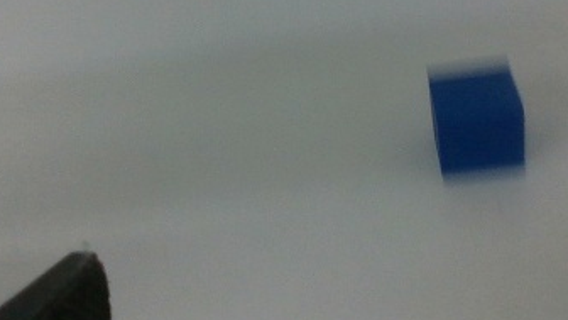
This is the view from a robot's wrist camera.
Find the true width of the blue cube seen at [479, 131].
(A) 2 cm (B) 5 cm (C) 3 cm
(B) 5 cm
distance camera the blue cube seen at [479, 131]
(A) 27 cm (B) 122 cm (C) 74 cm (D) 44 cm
(D) 44 cm
